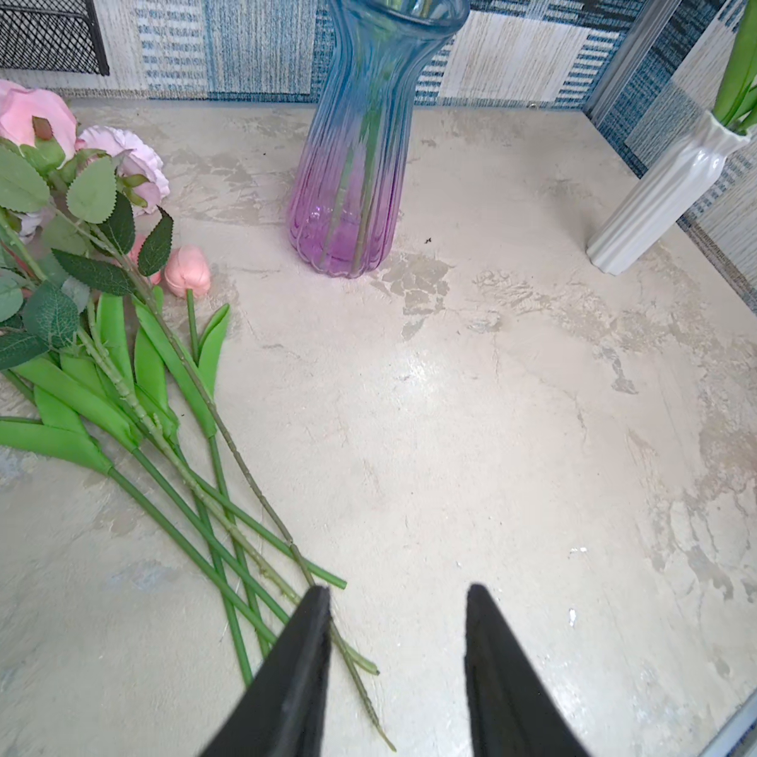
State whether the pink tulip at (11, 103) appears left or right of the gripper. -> left
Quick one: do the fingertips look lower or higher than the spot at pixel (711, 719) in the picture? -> higher
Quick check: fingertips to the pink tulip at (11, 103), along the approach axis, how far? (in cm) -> 25.8
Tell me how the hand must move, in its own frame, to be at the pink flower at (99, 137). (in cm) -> left 24.1, up 8.8, forward 31.8
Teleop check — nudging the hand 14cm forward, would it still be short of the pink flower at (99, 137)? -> yes
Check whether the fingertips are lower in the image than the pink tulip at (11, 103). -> yes
